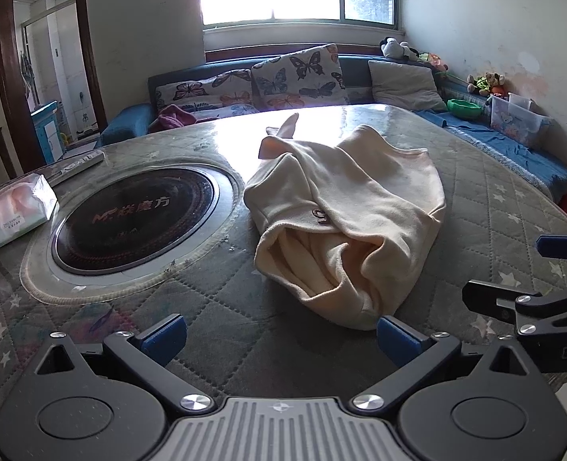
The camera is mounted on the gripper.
Is the spot at [334, 105] nearer to the camera than the spot at [393, 18], or the other way round?
Answer:
The spot at [334, 105].
I'd like the distance from the camera to the spot at [212, 41]. Measure in m.
Answer:
2.18 meters.
Depth reading at the spot at [241, 197], in m?
Answer:
0.35 meters.
camera to the spot at [119, 74] distance pls
Measure in m.
Answer:
1.61 meters.
For this image, determine the depth of the spot at [312, 43]. Measure in m.
Answer:
2.36 meters.
The spot at [180, 174] — depth, in m?
Answer:
0.42 meters.
How far is the spot at [119, 74] from the spot at [312, 43], in m?
Answer:
1.71 meters.
